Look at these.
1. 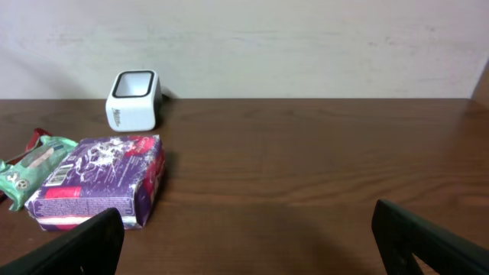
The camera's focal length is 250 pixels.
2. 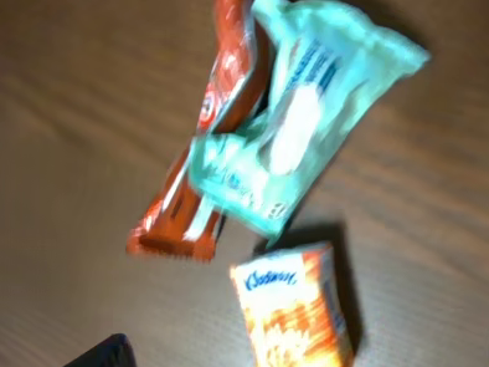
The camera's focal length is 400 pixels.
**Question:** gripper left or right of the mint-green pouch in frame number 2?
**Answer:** left

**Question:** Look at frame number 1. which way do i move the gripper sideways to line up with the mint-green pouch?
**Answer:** left

